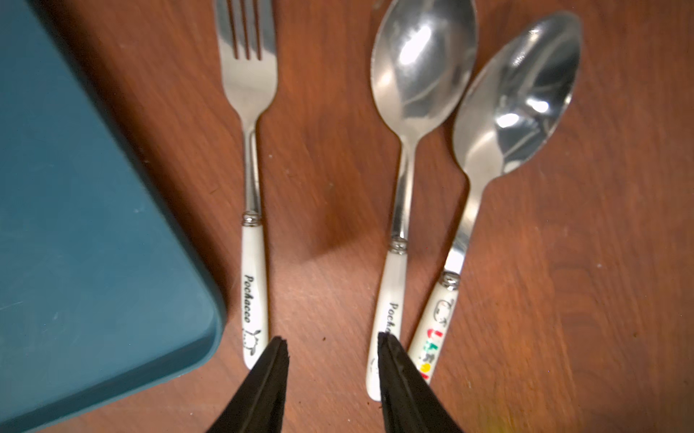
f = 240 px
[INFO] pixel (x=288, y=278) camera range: 12.4 cm
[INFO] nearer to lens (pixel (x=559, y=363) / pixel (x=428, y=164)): pixel (x=428, y=164)
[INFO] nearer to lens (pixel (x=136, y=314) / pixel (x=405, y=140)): pixel (x=405, y=140)
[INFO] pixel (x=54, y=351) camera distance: 14.2 cm
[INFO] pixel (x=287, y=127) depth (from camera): 10.5 cm
